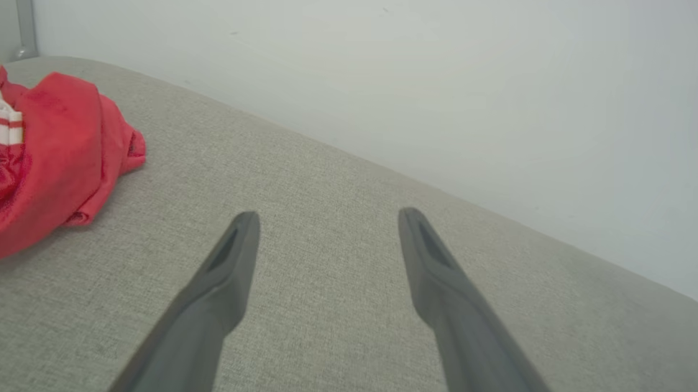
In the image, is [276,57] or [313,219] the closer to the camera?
[313,219]

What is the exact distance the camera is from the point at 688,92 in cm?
53.6

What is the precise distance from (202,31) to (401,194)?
41.7cm

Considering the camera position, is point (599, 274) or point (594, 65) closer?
point (599, 274)

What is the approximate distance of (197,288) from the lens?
7.7cm

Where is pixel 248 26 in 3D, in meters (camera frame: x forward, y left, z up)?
(0.545, 0.158, 0.265)

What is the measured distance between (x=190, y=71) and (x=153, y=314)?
50.6 centimetres

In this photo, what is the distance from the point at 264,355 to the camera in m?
0.208

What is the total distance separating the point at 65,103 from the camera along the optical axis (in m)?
0.218

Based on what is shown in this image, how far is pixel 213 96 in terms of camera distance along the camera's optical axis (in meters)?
0.613

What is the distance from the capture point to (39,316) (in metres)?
0.179

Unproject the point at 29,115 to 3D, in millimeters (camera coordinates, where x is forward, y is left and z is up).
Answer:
(204, 192, 49)

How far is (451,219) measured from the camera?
1.376 ft

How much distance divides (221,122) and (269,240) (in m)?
0.196

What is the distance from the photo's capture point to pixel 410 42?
1.758 ft

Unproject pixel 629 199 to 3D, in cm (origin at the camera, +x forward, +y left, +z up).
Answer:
(64.4, -51.5, -0.6)

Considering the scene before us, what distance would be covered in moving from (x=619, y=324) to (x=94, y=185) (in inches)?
19.84

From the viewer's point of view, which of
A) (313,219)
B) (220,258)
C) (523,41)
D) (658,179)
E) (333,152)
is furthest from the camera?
(658,179)

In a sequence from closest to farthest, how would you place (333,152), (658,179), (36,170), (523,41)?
(36,170)
(333,152)
(523,41)
(658,179)

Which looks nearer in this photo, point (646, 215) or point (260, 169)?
point (260, 169)

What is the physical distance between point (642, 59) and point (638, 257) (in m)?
0.415

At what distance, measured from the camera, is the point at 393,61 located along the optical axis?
21.77 inches

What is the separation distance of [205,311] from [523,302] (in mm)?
339
